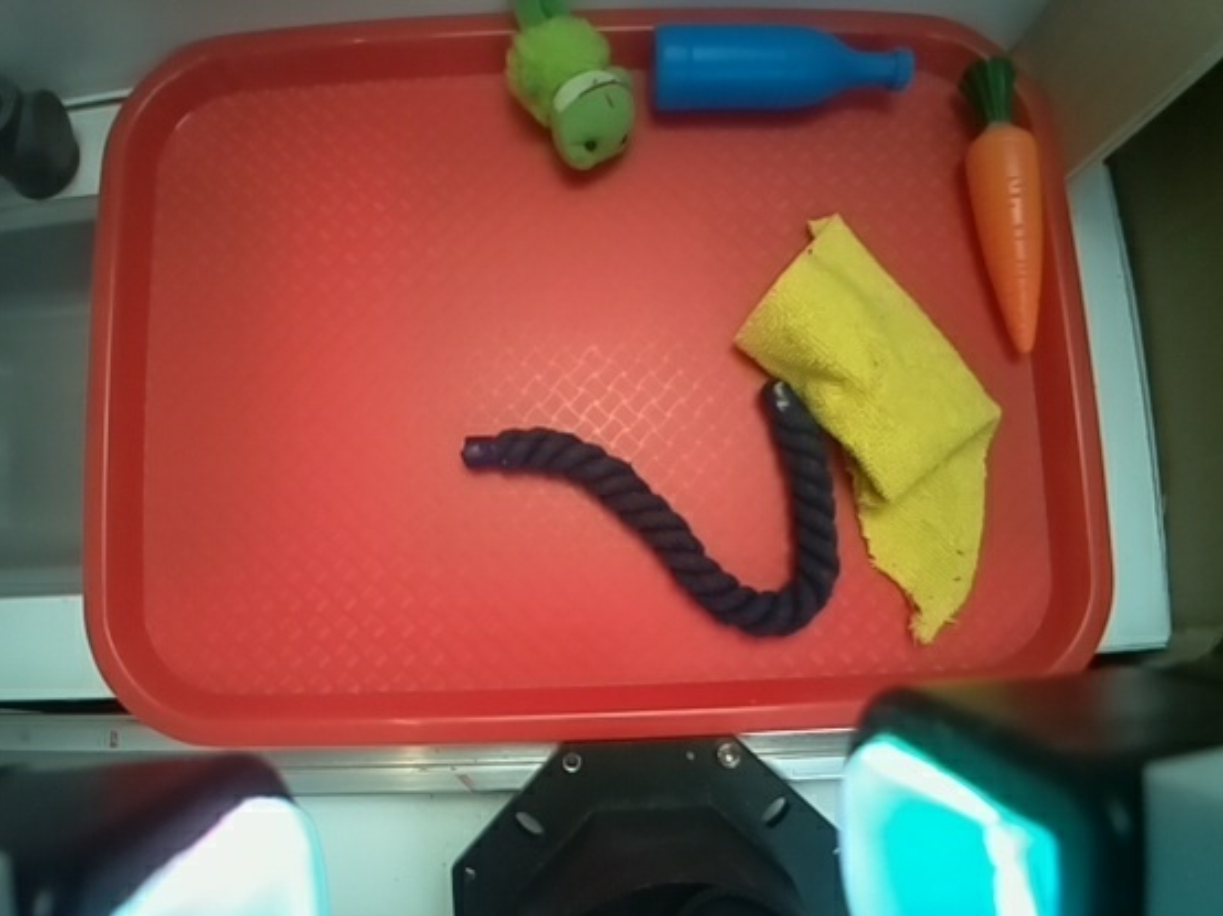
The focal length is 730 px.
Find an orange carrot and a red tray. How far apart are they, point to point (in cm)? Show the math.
Orange carrot: at (1003, 197), depth ≈ 28.0 cm
Red tray: at (316, 555), depth ≈ 28.9 cm
Offset in the image plane ≈ 31.0 cm
Depth offset = 28.9 − 28.0 = 0.9 cm
Total distance = √(offset in the image plane² + depth offset²) = √(31.0² + 0.9²) = 31.0 cm
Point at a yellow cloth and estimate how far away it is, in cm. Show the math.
Position in the image: (899, 398)
Edges: (796, 258), (977, 556)
Size in pixels = √((977 − 796)² + (556 − 258)²) = 349 px
True size ≈ 13.5 cm
Depth = focal length × true size ÷ size in pixels = 730 × 13.5 ÷ 349 = 28.2 cm
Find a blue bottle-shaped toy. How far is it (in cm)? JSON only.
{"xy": [778, 67], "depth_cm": 28.1}
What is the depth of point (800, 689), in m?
0.278
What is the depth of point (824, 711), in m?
0.271
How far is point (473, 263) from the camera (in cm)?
30.0
